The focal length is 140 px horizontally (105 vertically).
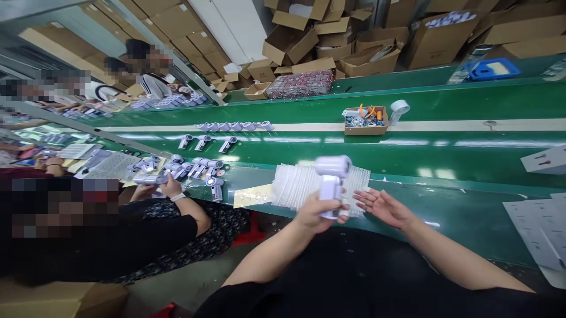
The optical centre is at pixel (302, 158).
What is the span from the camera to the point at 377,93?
0.879 metres

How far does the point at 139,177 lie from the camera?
2.235 ft

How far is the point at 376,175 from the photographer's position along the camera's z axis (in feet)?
1.938

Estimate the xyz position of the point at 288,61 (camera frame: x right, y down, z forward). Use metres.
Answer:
(-0.207, -1.941, 2.091)

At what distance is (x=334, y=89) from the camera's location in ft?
3.285

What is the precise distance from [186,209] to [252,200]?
11.60 inches

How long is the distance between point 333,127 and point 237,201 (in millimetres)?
715

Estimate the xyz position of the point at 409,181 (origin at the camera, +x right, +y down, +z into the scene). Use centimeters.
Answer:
(43.2, 12.1, 55.8)

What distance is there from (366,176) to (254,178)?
0.573 metres

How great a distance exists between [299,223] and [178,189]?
0.736 m

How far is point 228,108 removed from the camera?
4.365ft

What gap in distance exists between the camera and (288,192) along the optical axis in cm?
53.7

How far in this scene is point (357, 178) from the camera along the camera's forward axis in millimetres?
579

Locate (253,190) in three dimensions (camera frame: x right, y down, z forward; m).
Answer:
(-0.236, 0.210, 0.683)

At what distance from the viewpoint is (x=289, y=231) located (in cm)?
26.1

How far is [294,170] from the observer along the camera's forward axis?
0.575 metres
